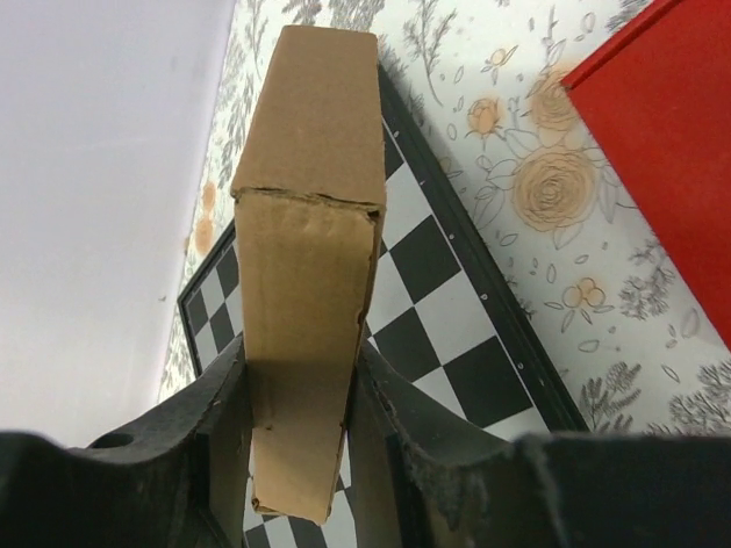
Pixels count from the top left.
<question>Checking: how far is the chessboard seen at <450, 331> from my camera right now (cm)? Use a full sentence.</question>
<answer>From the lens, the chessboard seen at <450, 331> is about 25.3 cm away.</answer>
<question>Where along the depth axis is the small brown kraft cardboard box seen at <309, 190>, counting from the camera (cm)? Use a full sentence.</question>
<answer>The camera is separated from the small brown kraft cardboard box seen at <309, 190> by 8.9 cm.</answer>
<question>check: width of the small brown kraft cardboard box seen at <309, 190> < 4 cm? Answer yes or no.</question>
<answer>yes</answer>
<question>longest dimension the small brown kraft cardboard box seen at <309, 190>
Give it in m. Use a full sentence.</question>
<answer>The longest measurement of the small brown kraft cardboard box seen at <309, 190> is around 0.148 m.</answer>
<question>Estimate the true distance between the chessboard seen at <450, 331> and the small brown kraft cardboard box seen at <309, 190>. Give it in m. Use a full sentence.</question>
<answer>From the chessboard seen at <450, 331> to the small brown kraft cardboard box seen at <309, 190> it is 0.185 m.</answer>
